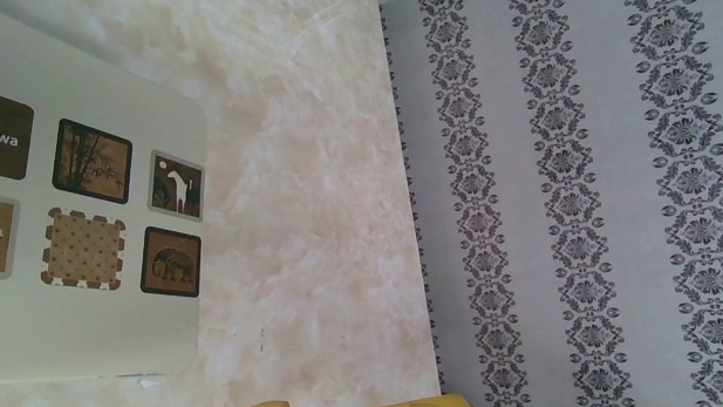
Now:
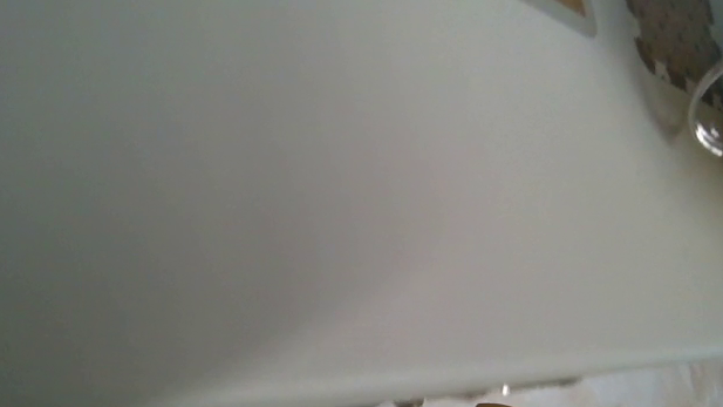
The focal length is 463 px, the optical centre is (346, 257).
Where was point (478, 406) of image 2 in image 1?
on the gripper
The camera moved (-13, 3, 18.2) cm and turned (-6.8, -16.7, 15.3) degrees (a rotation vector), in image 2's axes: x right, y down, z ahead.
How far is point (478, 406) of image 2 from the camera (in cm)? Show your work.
In image 1: it moves with the camera, so can't triangulate
Estimated depth: about 9.1 cm
